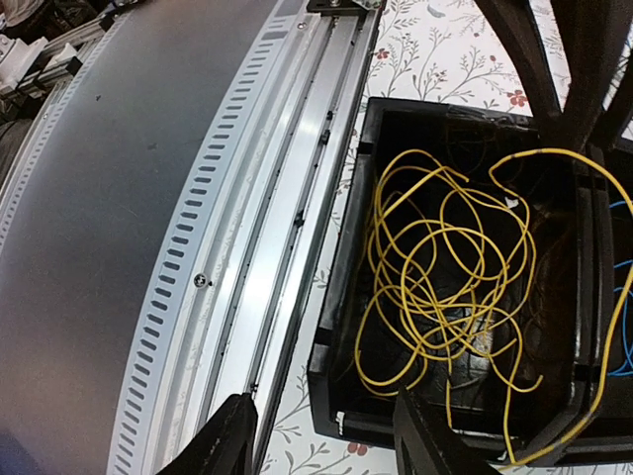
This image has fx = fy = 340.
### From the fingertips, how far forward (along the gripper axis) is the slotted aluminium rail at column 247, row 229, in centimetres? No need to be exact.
Approximately 16 cm

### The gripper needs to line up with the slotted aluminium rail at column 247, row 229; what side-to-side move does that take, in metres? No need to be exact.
Left: 0.05 m

